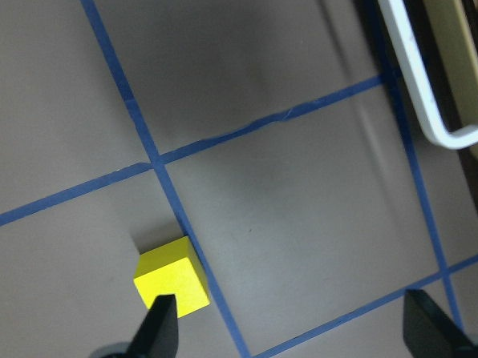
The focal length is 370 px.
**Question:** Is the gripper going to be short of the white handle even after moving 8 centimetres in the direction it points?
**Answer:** yes

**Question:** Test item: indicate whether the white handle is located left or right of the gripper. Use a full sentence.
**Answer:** Horizontally, the white handle is offset from the gripper to the right.

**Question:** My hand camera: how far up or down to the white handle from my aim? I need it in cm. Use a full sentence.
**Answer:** From the hand camera's perspective, the white handle is offset from the gripper centerline by 6.7 centimetres up.

